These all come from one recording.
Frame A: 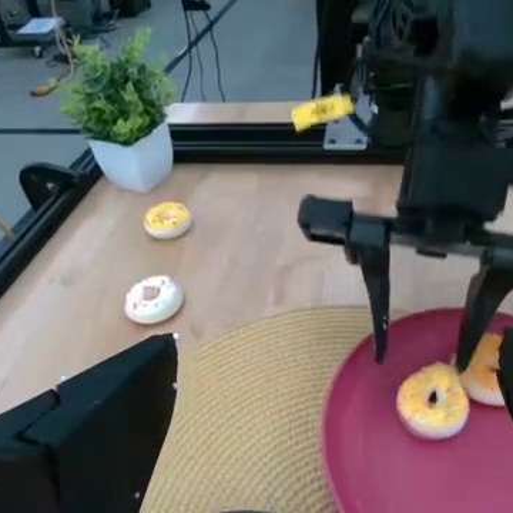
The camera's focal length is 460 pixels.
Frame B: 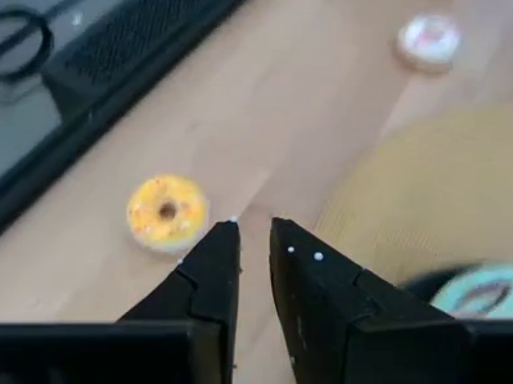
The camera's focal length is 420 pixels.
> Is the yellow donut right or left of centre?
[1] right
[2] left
[2]
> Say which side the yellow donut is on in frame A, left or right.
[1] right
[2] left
[1]
